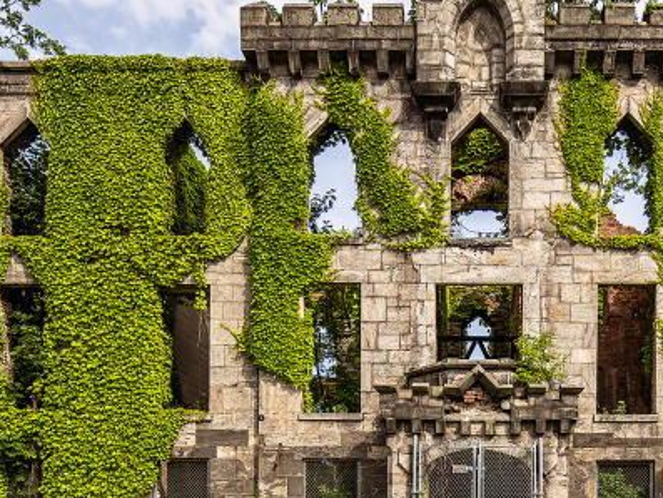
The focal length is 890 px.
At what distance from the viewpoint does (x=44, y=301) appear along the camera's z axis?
20.6 m

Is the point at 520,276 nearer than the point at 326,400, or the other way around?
the point at 520,276

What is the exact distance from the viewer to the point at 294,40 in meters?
19.3

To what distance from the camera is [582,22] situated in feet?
60.5

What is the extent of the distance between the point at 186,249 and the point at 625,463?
33.3ft

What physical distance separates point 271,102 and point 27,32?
52.7ft

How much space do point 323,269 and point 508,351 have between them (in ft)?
19.9

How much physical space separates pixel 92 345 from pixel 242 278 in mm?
3328

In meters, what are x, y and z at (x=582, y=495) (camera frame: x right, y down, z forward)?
(5.02, 4.93, 17.59)

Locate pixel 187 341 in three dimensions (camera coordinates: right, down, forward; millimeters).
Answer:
(-4109, 2700, 27686)

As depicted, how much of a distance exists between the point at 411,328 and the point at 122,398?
6.06m

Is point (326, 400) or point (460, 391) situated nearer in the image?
point (460, 391)

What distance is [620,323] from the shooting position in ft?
72.1

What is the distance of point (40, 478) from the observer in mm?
19907

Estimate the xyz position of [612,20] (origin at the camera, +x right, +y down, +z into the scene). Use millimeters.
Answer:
(5993, -4893, 18309)

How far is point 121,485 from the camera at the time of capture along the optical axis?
1916 cm

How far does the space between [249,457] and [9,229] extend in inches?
284

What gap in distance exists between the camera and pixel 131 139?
65.8 feet

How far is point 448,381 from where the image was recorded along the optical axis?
16698mm

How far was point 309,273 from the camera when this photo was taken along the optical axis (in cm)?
1896
